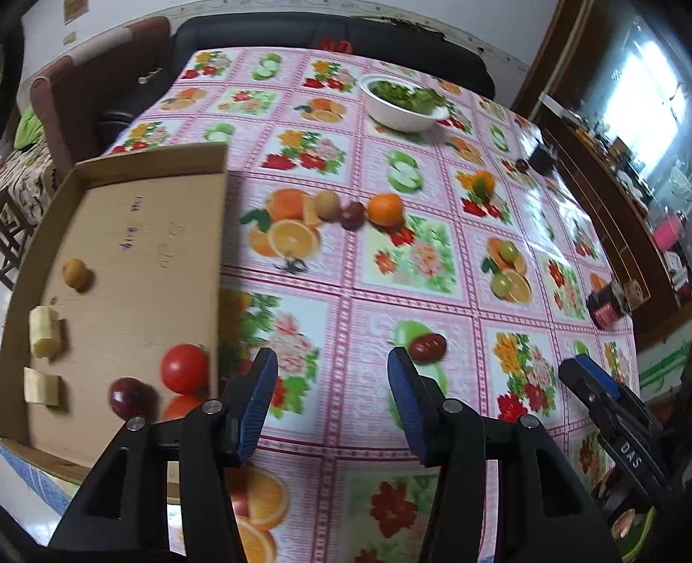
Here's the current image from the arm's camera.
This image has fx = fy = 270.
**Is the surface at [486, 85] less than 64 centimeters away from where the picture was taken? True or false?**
False

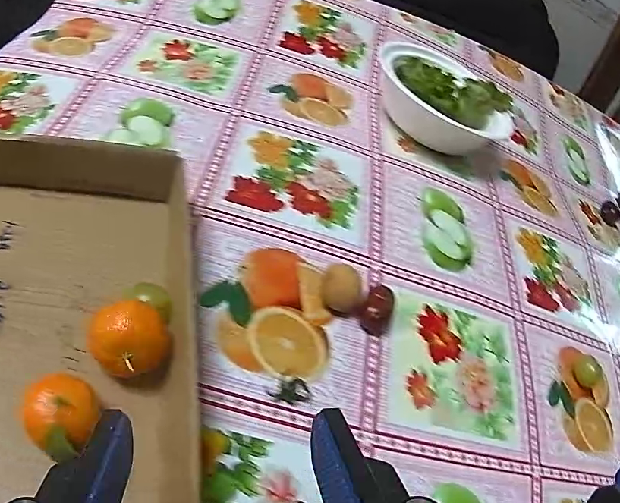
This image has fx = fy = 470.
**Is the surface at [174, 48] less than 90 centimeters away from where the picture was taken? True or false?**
True

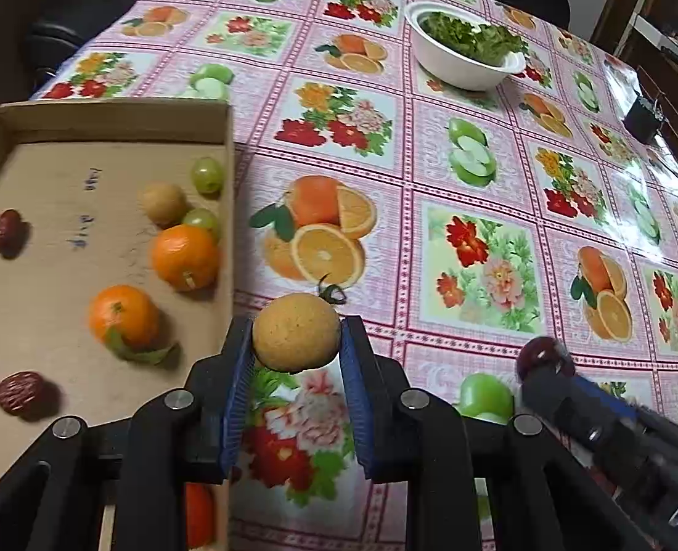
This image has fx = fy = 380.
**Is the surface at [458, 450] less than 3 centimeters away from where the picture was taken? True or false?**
False

